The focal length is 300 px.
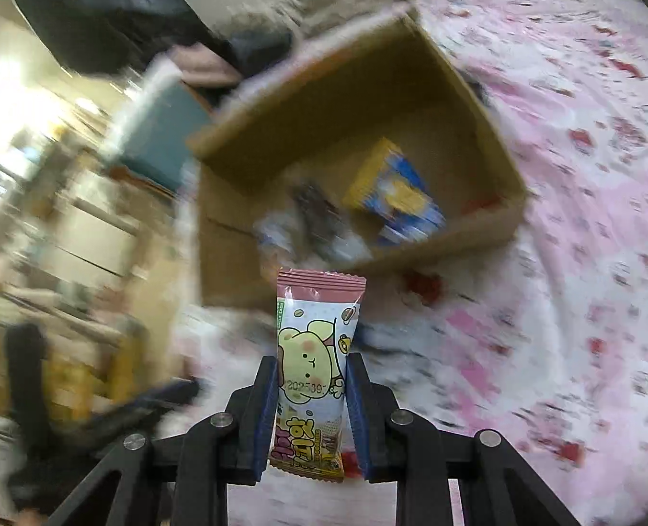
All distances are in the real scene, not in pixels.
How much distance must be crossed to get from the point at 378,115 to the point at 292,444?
0.316 meters

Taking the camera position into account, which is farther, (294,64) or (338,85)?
(294,64)

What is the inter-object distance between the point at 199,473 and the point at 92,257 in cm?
281.0

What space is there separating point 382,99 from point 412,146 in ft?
0.195

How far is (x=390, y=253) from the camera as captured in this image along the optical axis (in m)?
0.183

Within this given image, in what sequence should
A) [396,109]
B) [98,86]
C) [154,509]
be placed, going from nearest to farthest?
[154,509] < [396,109] < [98,86]

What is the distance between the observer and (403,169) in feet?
0.818

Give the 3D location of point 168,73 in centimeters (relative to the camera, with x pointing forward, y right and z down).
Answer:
(74.3, -50.6, -65.4)

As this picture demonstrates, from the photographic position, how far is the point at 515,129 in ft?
0.778

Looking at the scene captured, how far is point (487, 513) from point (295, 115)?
1.080 ft

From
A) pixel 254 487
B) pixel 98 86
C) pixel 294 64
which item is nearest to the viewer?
pixel 254 487

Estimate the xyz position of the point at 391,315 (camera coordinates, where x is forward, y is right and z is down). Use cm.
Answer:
(25.4, 6.0, 4.6)

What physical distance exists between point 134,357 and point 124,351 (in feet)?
0.538

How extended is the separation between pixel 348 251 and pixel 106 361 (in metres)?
1.715

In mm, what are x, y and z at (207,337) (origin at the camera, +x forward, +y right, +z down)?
(373, -160, 100)

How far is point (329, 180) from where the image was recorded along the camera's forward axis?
0.325 meters

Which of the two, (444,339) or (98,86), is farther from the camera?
(98,86)

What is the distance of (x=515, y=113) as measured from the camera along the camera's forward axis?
9.52 inches

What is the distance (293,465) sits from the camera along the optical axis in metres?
0.106

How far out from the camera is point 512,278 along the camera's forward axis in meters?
0.203

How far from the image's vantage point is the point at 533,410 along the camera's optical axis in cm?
14.4

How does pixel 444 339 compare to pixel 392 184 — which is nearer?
pixel 444 339

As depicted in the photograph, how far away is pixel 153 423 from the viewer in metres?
0.134
